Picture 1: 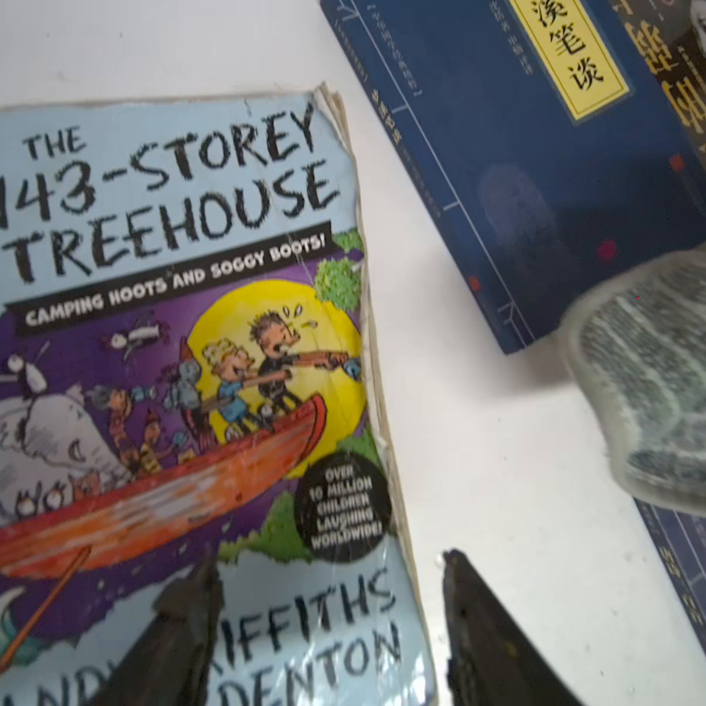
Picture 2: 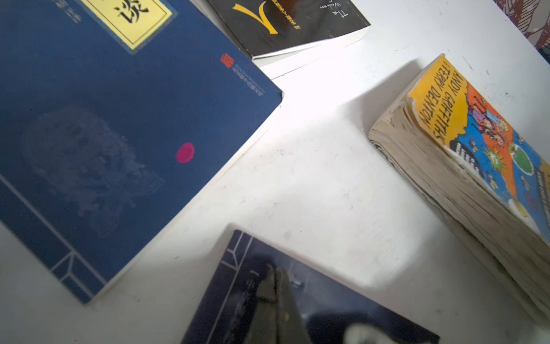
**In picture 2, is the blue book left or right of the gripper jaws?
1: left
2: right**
1: left

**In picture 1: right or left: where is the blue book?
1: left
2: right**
2: right

